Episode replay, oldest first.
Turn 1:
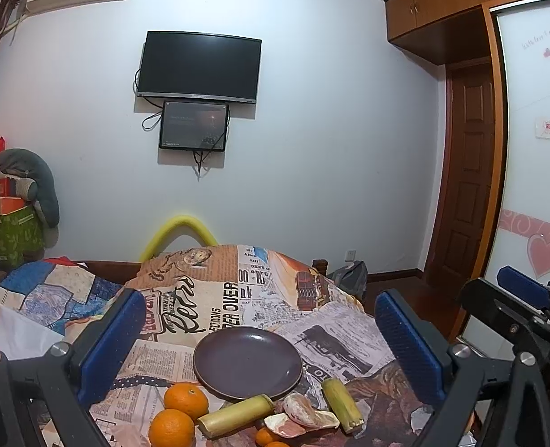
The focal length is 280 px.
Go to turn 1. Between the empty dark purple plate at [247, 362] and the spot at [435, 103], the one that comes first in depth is the empty dark purple plate at [247, 362].
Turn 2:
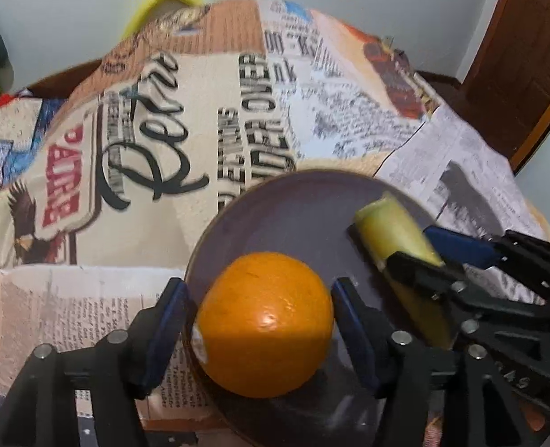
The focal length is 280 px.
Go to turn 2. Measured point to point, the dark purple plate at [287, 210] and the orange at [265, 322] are 10.0 cm apart.
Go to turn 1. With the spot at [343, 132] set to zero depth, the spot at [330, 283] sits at -92.3 cm.
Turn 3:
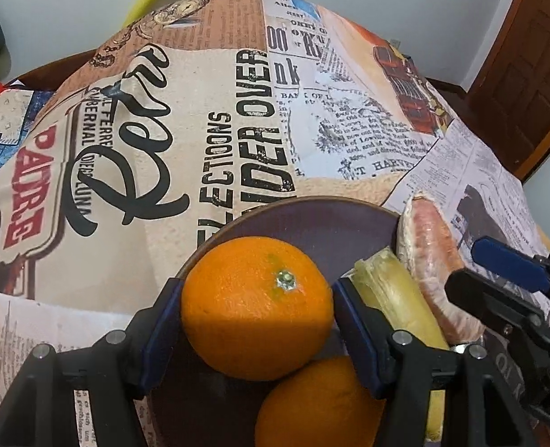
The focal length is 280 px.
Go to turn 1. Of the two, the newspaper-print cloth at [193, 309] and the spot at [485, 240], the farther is the spot at [485, 240].
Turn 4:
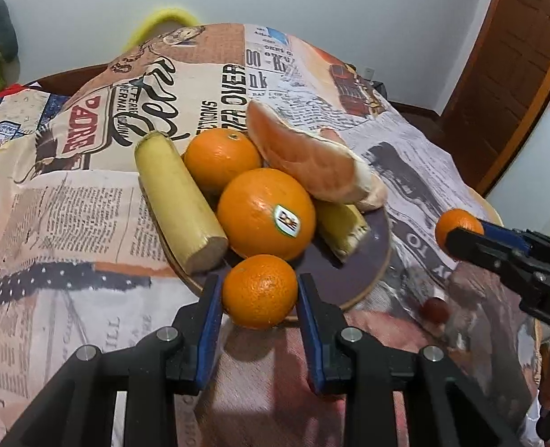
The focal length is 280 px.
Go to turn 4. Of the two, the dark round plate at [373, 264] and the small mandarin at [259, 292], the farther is the dark round plate.
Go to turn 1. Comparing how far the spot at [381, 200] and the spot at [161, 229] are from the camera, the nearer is the spot at [161, 229].
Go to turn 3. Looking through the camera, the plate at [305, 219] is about 15.4 cm away.
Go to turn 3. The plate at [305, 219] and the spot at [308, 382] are 8.9 cm apart.
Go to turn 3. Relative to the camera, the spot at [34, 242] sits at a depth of 12.6 cm.
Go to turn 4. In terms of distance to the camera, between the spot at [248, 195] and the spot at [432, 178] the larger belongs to the spot at [432, 178].
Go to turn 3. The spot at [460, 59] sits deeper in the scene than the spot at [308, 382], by 136.0 cm.
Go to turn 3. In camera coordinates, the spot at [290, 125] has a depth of 26.4 cm.
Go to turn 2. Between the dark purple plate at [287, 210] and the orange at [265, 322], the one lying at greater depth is the dark purple plate.
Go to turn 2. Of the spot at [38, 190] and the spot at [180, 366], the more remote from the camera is the spot at [38, 190].
